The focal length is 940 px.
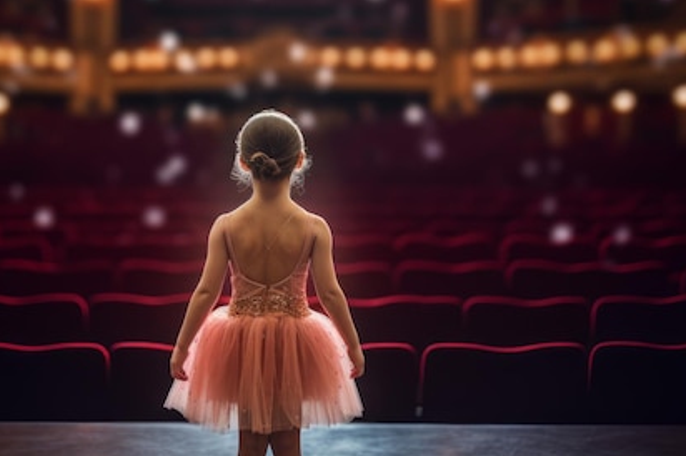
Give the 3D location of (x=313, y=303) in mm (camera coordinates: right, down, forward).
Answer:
(-133, 341, 4256)

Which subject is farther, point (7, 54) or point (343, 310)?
point (7, 54)

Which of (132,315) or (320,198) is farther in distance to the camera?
(320,198)

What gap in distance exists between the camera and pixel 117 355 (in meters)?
3.43

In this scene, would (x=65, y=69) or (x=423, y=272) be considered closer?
(x=423, y=272)

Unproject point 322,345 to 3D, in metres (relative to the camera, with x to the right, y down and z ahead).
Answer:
(-0.05, 0.29, 2.30)

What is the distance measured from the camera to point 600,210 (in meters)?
7.77

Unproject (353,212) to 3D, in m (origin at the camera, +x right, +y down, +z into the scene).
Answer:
(0.09, -0.14, 8.00)

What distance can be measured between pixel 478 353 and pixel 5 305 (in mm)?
2052

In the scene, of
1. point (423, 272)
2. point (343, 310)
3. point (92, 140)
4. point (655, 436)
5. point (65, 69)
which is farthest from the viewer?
point (65, 69)

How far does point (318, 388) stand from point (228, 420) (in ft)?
0.76

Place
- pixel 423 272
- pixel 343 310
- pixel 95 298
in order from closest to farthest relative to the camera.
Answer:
pixel 343 310, pixel 95 298, pixel 423 272

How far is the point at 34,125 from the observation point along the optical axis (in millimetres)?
17103

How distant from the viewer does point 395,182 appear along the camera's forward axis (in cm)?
1178

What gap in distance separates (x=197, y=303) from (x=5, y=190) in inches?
309

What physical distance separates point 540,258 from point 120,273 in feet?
8.31

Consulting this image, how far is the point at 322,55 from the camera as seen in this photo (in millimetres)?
17895

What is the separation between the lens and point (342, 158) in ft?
46.4

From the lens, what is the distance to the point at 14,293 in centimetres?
485

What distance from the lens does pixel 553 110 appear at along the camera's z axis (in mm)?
17730

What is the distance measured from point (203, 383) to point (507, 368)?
4.89 ft

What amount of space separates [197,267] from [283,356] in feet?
9.89

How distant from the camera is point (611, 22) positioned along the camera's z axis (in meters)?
16.7
